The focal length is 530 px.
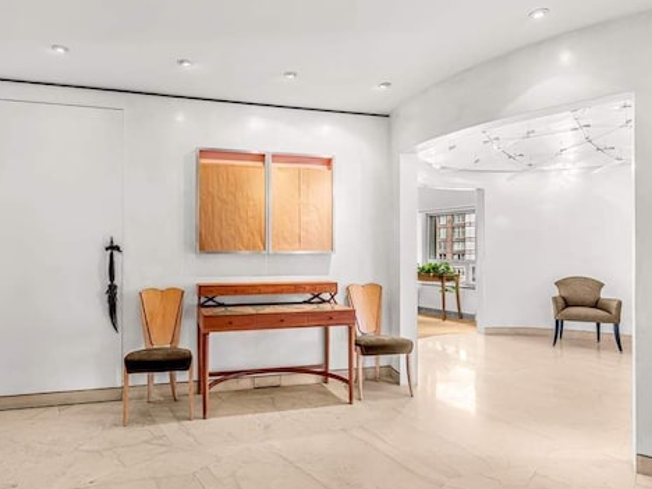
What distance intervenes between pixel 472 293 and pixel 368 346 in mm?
6329

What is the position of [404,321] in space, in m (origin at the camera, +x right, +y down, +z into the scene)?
(0.78, 0.76, 5.31)

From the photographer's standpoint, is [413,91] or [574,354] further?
[574,354]

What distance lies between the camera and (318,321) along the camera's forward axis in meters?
4.46

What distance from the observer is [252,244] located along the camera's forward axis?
4.89 m

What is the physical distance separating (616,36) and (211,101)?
320 cm

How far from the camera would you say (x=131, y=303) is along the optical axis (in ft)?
14.8

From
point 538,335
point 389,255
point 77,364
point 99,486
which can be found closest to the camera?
point 99,486

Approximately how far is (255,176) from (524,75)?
2.38 meters

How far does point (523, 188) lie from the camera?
8510 mm

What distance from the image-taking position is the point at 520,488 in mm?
2938

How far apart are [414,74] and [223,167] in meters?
1.84

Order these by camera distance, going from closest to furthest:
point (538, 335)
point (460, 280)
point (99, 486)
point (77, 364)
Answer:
point (99, 486) → point (77, 364) → point (538, 335) → point (460, 280)

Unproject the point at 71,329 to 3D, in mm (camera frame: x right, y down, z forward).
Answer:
(-2166, 723, 4354)

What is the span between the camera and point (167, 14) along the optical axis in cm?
323

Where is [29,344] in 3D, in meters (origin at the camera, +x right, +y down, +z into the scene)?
(-2.46, 0.83, 4.23)

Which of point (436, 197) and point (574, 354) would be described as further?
point (436, 197)

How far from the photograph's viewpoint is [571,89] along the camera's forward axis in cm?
356

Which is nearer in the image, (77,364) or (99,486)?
(99,486)

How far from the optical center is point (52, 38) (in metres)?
3.50

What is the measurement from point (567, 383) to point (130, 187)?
4575 mm

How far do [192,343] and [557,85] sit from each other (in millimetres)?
3540

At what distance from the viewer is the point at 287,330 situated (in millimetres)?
5085
